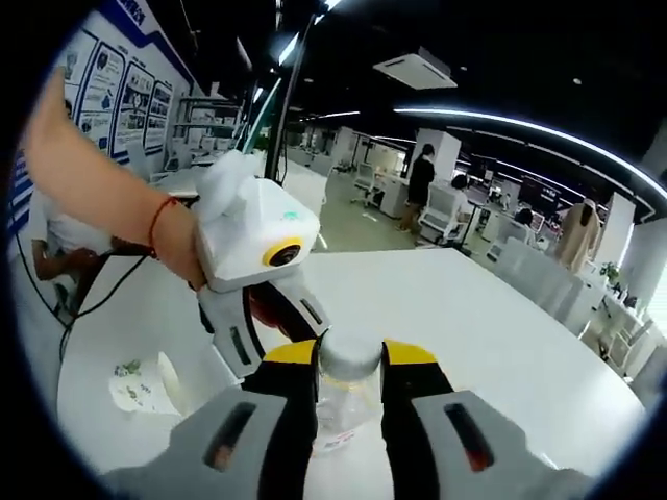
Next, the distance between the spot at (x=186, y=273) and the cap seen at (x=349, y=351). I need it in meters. ~0.131 meters.
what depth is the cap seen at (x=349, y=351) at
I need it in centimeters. ~9.7 centimeters.
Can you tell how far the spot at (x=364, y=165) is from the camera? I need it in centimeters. ~446.4 centimeters.
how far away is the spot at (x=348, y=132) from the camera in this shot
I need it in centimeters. ~489.4 centimeters.
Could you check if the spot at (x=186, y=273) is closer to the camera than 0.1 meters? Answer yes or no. No.
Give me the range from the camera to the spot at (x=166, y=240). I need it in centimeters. ~13.4 centimeters.
